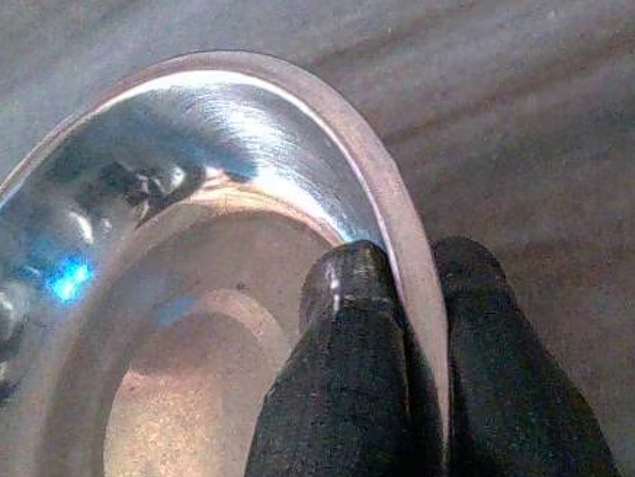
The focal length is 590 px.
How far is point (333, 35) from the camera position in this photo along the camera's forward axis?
151mm

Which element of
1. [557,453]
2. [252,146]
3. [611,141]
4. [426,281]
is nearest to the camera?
[557,453]

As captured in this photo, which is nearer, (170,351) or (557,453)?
(557,453)

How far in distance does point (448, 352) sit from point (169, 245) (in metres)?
0.11

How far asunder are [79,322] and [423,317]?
127 millimetres

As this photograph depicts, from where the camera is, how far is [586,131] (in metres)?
0.11

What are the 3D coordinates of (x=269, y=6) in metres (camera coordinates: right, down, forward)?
(-0.014, -0.068, 0.172)

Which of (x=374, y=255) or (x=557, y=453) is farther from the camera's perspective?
(x=374, y=255)

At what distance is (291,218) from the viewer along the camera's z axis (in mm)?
145

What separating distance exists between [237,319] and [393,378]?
83 millimetres

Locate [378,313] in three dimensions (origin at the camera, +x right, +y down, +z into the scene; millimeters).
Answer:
(8, 9, 74)

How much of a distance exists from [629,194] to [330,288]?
6.0 centimetres

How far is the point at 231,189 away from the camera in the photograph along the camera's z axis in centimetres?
15.3

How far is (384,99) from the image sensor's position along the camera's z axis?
5.25 inches

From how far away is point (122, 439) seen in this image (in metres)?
0.15

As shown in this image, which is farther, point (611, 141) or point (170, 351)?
point (170, 351)

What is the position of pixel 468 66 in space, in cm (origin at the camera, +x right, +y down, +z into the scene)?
(3.4, -3.9, 13.2)

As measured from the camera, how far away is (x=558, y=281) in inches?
3.81

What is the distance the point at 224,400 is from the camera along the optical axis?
0.447 feet

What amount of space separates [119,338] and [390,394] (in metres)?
0.12

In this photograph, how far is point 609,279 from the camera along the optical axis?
96 mm

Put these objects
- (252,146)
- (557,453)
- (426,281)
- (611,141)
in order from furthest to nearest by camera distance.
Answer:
(252,146) > (611,141) > (426,281) > (557,453)

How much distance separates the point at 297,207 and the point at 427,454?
0.275ft
